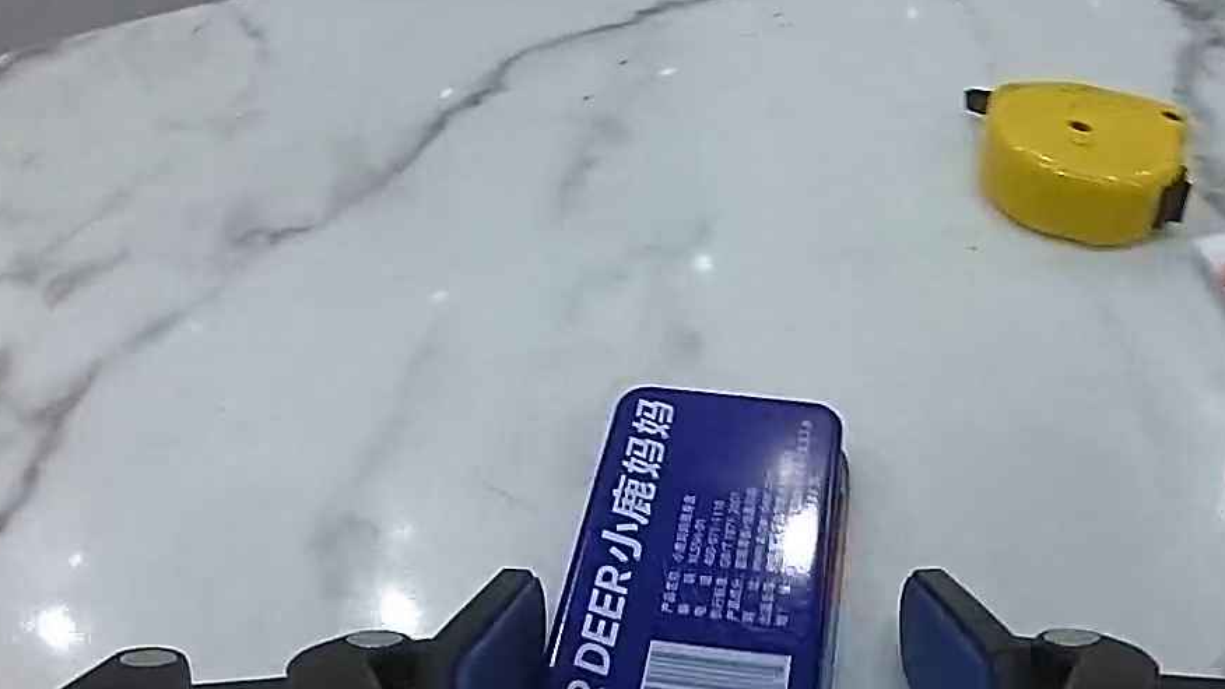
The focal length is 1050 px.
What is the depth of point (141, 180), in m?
0.26
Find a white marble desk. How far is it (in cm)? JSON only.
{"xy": [230, 283], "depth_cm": 22.7}
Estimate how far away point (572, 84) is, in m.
0.29
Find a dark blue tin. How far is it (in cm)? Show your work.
Pixel: (698, 632)
Opposite edges: (554, 625), (825, 664)
Apparent span = sqrt((825 - 554)^2 + (664 - 625)^2) = 274 px
Actual span ≈ 3.7 cm
Distance from the camera = focal length * actual span / apparent span = 1050 * 3.7 / 274 = 14.2 cm
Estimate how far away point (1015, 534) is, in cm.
17.5
